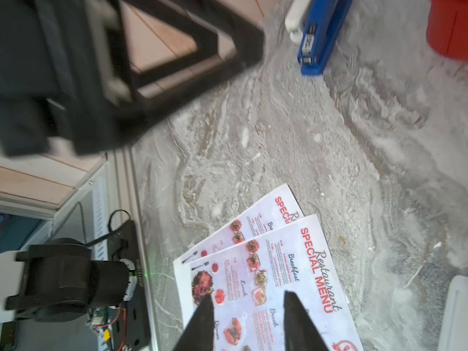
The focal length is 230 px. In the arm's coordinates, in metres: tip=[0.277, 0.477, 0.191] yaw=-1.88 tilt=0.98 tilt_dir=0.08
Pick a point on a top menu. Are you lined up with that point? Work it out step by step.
Top menu: at (270, 293)
Where the gripper would land if it went straight down: (337, 293)
Offset right in the picture: about -0.075 m
Offset up in the picture: about -0.002 m
Picture right, in the arm's axes = (cos(yaw), sin(yaw)) = (cos(-1.88), sin(-1.88)) = (-0.304, -0.953)
Picture up, in the arm's axes = (-sin(yaw), cos(yaw)) = (0.953, -0.304)
Move = offset right * picture right + offset up * picture up = -0.075 * (-0.304, -0.953) + (-0.002) * (0.953, -0.304) = (0.021, 0.072) m
Goal = tip + move = (0.277, 0.477) + (0.021, 0.072) = (0.298, 0.549) m
Length of the move = sqrt(0.021^2 + 0.072^2) = 0.075 m
Lined up (within 0.02 m)? 0.075 >= 0.02, so no
